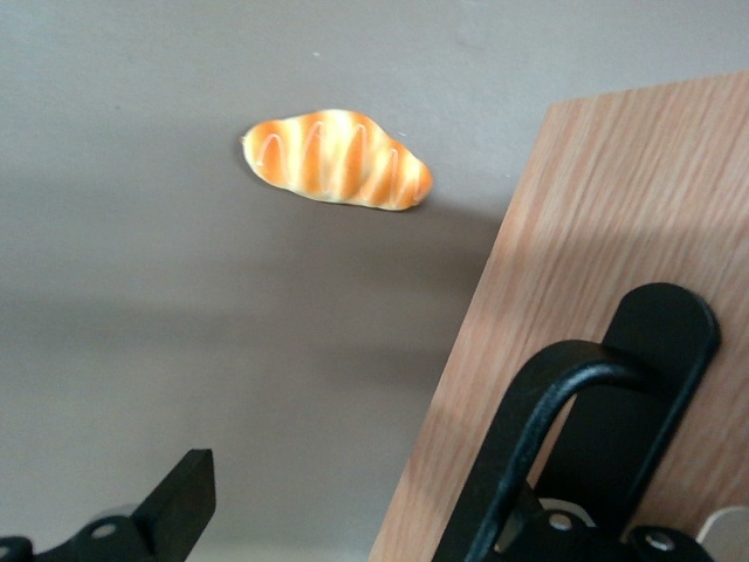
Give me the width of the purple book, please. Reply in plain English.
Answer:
This image doesn't seem to have a purple book in it.
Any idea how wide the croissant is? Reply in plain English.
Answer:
I'd put it at 0.061 m.
